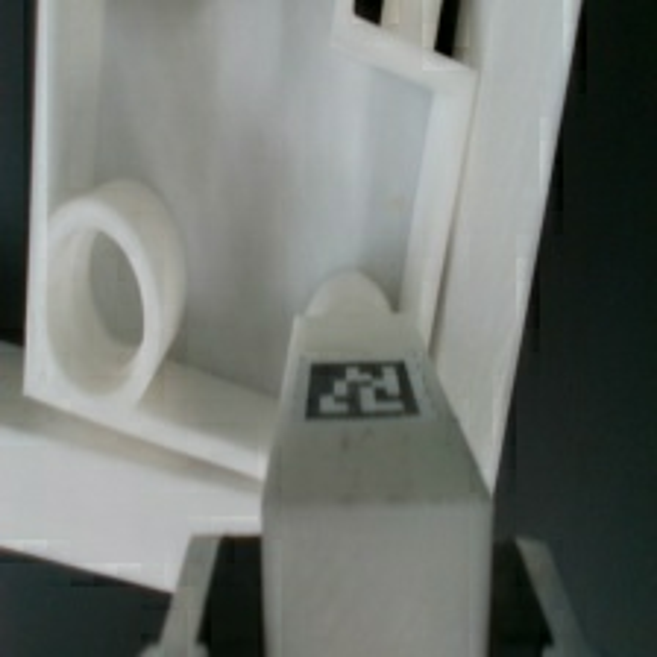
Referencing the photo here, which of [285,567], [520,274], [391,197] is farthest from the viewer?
[391,197]

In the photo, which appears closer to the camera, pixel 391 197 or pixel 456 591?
pixel 456 591

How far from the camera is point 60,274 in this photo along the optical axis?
0.411ft

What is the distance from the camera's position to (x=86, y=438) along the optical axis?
0.13 m

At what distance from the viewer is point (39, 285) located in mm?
119

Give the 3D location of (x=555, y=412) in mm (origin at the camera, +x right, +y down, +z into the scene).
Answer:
(75, 17, 157)

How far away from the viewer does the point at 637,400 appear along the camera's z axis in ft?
0.52

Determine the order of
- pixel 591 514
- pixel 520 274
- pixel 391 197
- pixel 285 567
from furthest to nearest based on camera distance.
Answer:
pixel 591 514 > pixel 391 197 > pixel 520 274 > pixel 285 567

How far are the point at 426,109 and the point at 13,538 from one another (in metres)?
0.14

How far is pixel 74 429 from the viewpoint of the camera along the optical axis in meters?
0.13

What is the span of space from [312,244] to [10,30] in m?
0.09

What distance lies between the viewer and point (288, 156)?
0.14m

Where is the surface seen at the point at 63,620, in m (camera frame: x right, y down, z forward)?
(-0.095, 0.059, 0.163)

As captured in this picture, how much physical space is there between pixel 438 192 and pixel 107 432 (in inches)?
3.85

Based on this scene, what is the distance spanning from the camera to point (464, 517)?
61mm

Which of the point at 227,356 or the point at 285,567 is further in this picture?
the point at 227,356

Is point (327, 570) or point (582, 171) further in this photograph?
point (582, 171)

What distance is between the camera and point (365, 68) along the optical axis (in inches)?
5.41

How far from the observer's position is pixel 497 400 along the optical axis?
4.95 inches

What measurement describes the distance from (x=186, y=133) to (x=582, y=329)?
0.13 meters

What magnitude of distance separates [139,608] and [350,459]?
12.7cm

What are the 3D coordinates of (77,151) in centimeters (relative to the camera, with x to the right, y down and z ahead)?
(-7.1, -2.7, 12.9)

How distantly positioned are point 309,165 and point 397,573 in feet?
0.30
